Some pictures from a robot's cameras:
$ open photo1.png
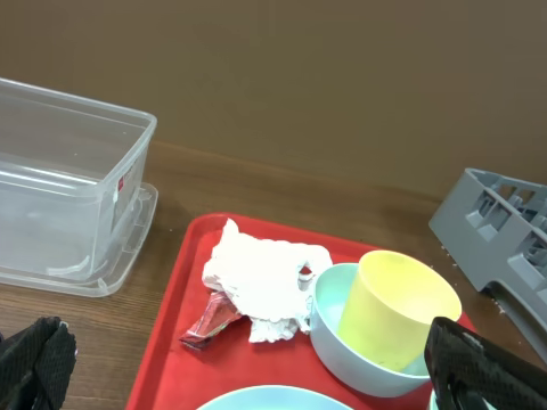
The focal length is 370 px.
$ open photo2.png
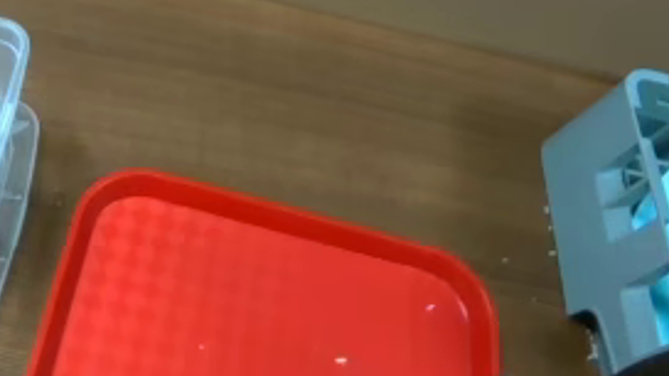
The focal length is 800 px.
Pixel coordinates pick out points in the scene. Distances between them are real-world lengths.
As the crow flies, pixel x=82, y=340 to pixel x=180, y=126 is 185 mm.
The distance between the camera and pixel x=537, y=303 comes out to 628 mm.
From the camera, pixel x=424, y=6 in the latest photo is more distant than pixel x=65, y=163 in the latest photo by 169 mm.
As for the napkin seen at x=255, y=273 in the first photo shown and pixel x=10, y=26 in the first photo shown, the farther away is pixel x=10, y=26 in the first photo shown.
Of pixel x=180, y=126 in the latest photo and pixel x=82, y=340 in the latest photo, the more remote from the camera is pixel x=180, y=126 in the latest photo.
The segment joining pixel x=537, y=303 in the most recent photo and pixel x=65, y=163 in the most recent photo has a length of 360 mm.
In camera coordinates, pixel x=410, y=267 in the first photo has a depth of 308 mm.
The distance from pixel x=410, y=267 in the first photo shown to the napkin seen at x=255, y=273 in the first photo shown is 129 mm.
